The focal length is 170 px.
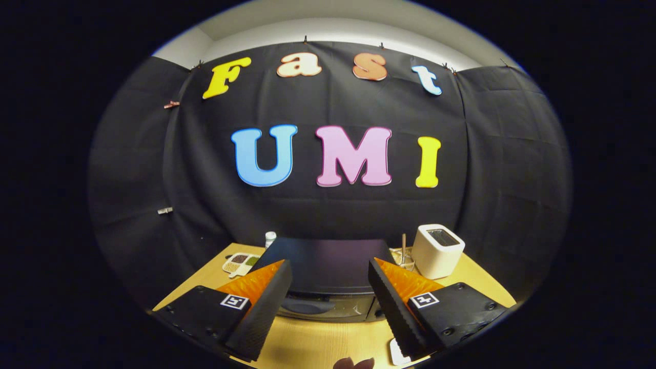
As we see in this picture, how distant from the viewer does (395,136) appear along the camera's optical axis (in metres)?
0.753

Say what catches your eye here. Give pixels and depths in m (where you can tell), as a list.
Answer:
- wooden table (328,343)
- white pop-up toaster (437,250): 0.425 m
- stick (403,254): 0.584 m
- dark toaster oven (324,266): 0.340 m
- small white bottle (269,238)

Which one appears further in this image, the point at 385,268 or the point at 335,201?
the point at 335,201

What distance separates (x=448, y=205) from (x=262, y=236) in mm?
1084

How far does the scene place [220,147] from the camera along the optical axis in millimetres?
730

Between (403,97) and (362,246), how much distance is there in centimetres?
86.3

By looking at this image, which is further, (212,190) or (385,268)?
(212,190)

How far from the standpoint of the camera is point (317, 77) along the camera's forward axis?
67.9cm

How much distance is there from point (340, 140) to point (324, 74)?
44.4 cm

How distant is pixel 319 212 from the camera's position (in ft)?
2.665

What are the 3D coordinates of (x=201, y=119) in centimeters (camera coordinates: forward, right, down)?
(68.5, -78.8, -49.9)

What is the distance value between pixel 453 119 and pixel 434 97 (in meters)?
0.196

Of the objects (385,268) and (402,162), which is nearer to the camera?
(385,268)

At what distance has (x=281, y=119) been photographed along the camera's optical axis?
723mm

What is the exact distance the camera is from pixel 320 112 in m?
0.724

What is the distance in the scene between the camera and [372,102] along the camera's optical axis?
2.355 feet

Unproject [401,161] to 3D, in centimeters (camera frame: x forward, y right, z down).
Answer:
(77.7, 34.5, -17.2)

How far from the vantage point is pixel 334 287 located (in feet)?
0.876
